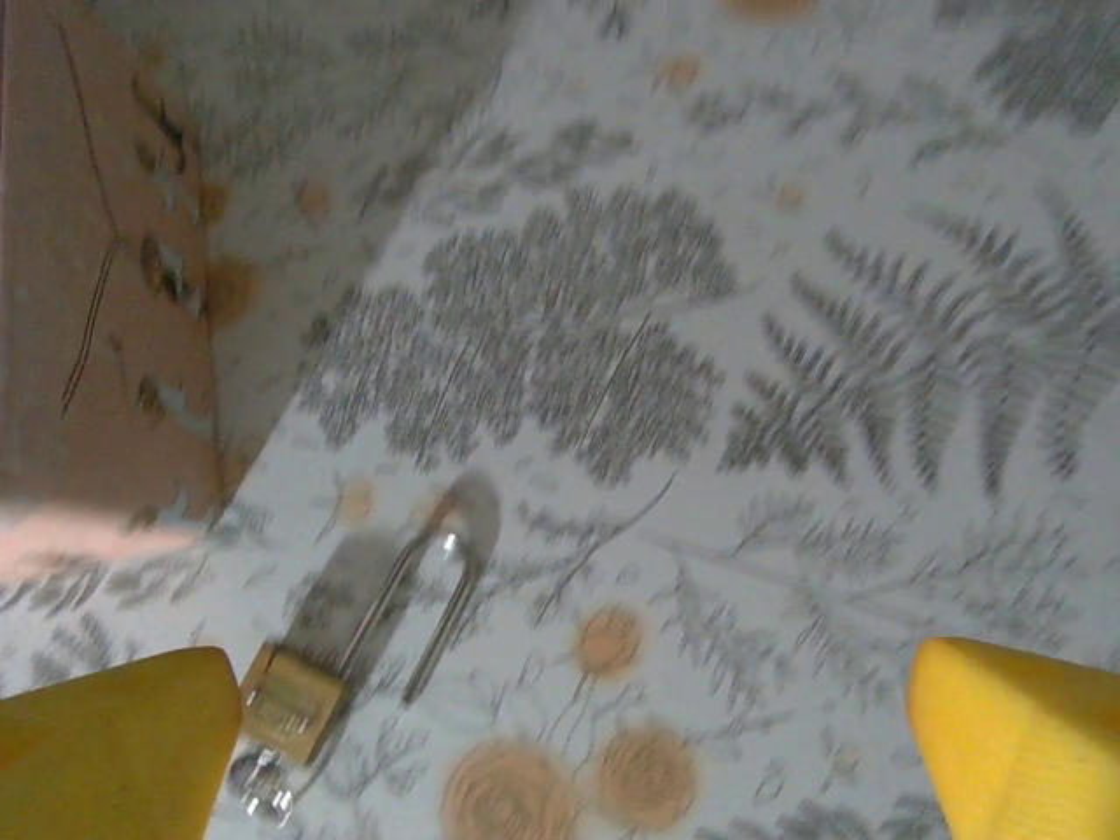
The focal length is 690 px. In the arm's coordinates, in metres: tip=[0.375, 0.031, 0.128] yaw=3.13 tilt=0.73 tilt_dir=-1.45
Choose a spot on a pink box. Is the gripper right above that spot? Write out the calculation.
Pink box: pixel (88, 265)
Spot straight below the gripper: (617, 645)
Gap right in the image ≈ -0.140 m
Gap up in the image ≈ 0.104 m
Image right, in the arm's axes = (cos(yaw), sin(yaw)) = (cos(3.13), sin(3.13)) = (-1.000, 0.012)
Image up, in the arm's axes = (-sin(yaw), cos(yaw)) = (-0.012, -1.000)
Move = gap right · image right + gap up · image up = -0.140 · (-1.000, 0.012) + 0.104 · (-0.012, -1.000) = (0.139, -0.106) m
Goal = tip + move = (0.375, 0.031) + (0.139, -0.106) = (0.514, -0.075) m
Distance to move = √(0.139² + (-0.106)²) = 0.175 m
Lined up (within 0.02 m)? 0.175 ≥ 0.02, so no
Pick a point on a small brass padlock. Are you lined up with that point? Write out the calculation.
Small brass padlock: pixel (294, 695)
Spot straight below the gripper: (617, 645)
Gap right in the image ≈ -0.096 m
Gap up in the image ≈ -0.013 m
Image right, in the arm's axes = (cos(yaw), sin(yaw)) = (cos(3.13), sin(3.13)) = (-1.000, 0.012)
Image up, in the arm's axes = (-sin(yaw), cos(yaw)) = (-0.012, -1.000)
Move = gap right · image right + gap up · image up = -0.096 · (-1.000, 0.012) + (-0.013) · (-0.012, -1.000) = (0.096, 0.012) m
Goal = tip + move = (0.375, 0.031) + (0.096, 0.012) = (0.471, 0.043) m
Distance to move = √(0.096² + 0.012²) = 0.097 m
Lined up (within 0.02 m)? 0.097 ≥ 0.02, so no
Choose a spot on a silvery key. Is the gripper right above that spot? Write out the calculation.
Silvery key: pixel (265, 790)
Spot straight below the gripper: (617, 645)
Gap right in the image ≈ -0.108 m
Gap up in the image ≈ -0.041 m
Image right, in the arm's axes = (cos(yaw), sin(yaw)) = (cos(3.13), sin(3.13)) = (-1.000, 0.012)
Image up, in the arm's axes = (-sin(yaw), cos(yaw)) = (-0.012, -1.000)
Move = gap right · image right + gap up · image up = -0.108 · (-1.000, 0.012) + (-0.041) · (-0.012, -1.000) = (0.108, 0.040) m
Goal = tip + move = (0.375, 0.031) + (0.108, 0.040) = (0.483, 0.071) m
Distance to move = √(0.108² + 0.040²) = 0.115 m
Lined up (within 0.02 m)? 0.115 ≥ 0.02, so no
